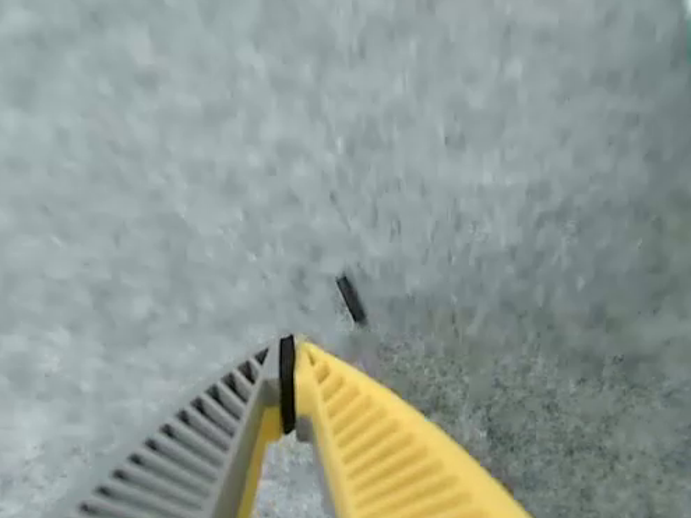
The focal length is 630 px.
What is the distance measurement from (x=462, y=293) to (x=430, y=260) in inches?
0.45

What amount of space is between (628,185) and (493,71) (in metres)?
0.04

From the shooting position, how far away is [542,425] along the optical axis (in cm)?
15.5

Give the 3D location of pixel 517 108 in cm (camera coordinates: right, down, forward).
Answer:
(4.5, -3.9, 16.8)

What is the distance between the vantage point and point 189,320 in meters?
0.16

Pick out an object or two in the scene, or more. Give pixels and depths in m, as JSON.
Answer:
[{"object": "tiny black scrap", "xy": [349, 299], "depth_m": 0.159}]

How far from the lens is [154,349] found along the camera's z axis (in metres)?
0.16

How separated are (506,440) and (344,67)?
104mm

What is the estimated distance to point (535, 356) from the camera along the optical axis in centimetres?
15.7

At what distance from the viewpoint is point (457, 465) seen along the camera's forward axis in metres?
0.10

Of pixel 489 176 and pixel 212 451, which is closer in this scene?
pixel 212 451

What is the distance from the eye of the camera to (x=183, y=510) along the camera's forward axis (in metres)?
0.08

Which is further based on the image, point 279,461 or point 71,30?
point 71,30

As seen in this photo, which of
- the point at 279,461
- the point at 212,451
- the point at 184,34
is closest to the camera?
the point at 212,451

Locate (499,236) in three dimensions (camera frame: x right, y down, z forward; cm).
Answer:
(3.9, -0.6, 16.2)

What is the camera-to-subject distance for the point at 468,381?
15.7cm

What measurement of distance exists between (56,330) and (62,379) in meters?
0.01

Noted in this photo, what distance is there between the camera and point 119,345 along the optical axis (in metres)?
0.16
